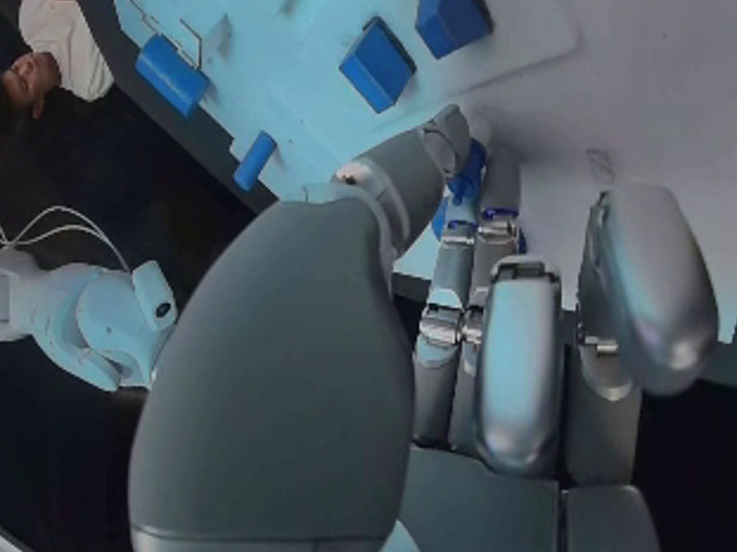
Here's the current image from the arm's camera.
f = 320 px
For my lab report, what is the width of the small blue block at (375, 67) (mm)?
22 millimeters.
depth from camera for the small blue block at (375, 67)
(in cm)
10 centimeters.
